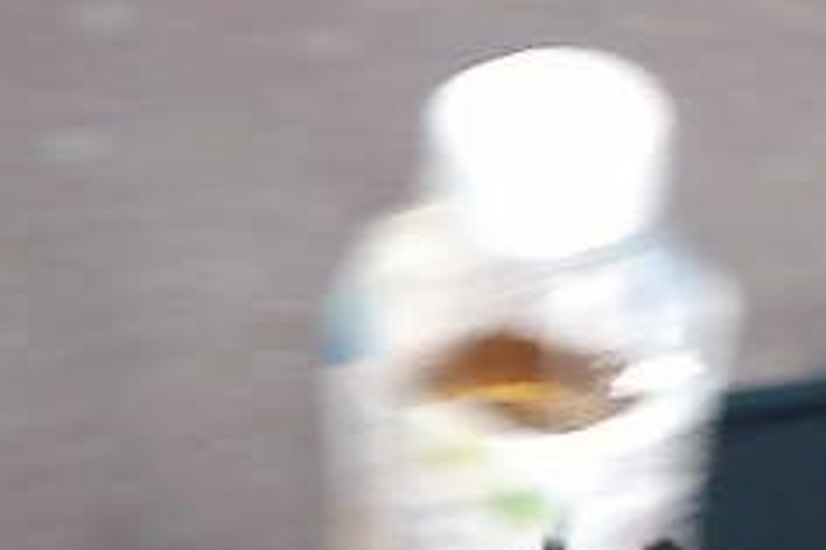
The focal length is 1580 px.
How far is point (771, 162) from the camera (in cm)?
57.1
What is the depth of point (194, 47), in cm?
57.7
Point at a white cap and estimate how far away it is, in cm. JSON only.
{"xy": [554, 138], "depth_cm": 26.8}
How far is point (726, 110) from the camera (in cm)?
58.9
